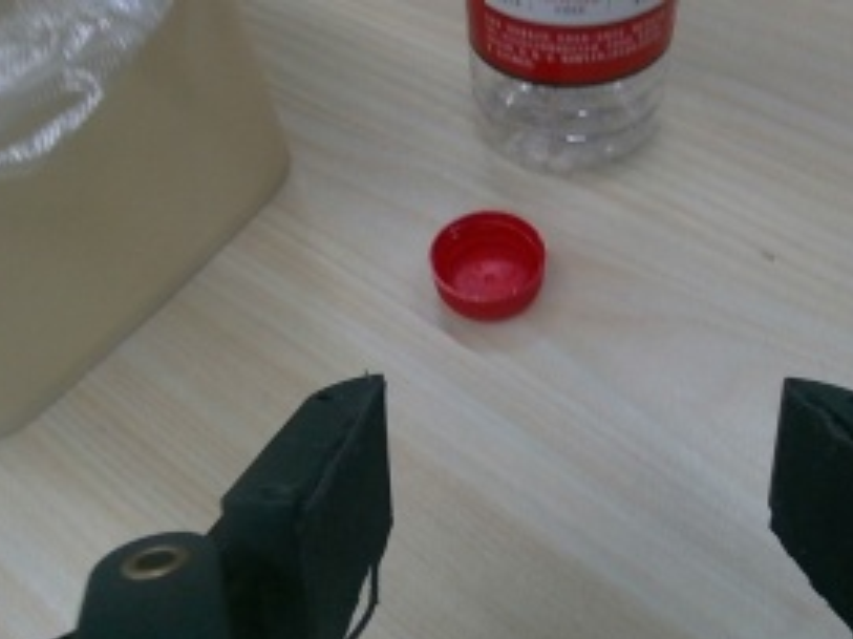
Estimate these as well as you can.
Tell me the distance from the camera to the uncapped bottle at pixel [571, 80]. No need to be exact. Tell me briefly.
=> Around 19 cm.
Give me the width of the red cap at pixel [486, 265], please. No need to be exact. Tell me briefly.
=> Approximately 3 cm.
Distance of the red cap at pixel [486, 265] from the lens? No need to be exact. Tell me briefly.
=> Somewhere near 20 cm.
